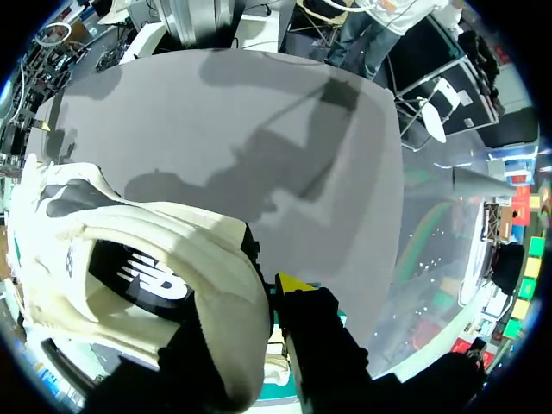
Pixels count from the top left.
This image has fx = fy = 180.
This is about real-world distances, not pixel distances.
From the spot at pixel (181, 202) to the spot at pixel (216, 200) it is 7.7 cm.
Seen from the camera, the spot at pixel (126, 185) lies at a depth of 33.1 cm.
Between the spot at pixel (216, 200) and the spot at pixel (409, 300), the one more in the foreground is the spot at pixel (216, 200).
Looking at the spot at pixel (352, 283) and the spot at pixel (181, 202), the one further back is the spot at pixel (352, 283).
